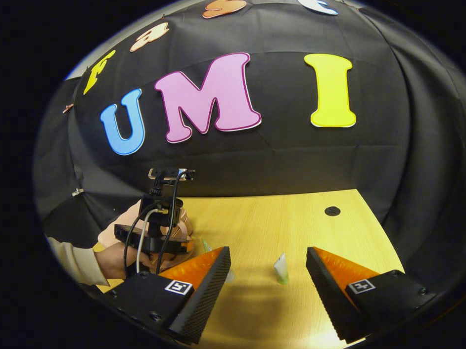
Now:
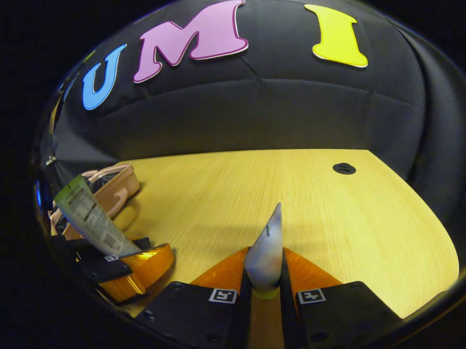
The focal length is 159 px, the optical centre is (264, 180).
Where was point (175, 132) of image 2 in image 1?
[208, 182]
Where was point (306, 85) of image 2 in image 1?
[306, 150]
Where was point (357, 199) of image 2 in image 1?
[335, 235]
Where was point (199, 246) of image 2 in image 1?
[246, 265]
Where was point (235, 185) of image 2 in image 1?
[260, 227]
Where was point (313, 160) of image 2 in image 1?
[311, 205]
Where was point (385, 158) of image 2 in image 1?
[371, 193]
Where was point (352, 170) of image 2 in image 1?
[338, 212]
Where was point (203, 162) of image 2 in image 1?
[233, 206]
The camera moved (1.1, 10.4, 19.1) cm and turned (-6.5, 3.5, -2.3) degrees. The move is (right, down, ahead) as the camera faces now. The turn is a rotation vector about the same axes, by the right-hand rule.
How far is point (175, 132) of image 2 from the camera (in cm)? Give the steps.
Match in image 1: (208, 182)
Lens distortion: too large to triangulate
Depth ~ 43.6 cm
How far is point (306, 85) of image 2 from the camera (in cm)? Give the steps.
Match in image 1: (306, 150)
Lens distortion: too large to triangulate
Depth ~ 32.4 cm
